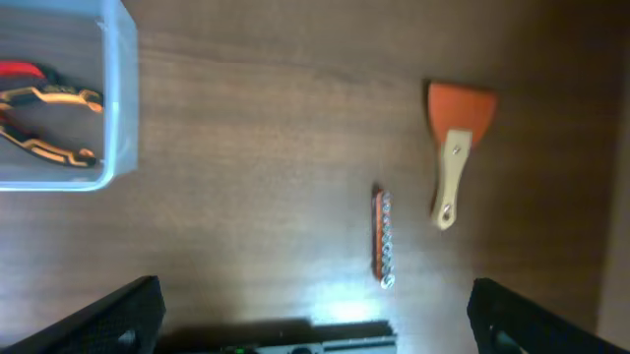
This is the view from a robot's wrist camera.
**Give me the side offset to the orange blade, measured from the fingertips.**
Right by 7.6 inches.

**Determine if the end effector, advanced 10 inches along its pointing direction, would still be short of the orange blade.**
Yes.

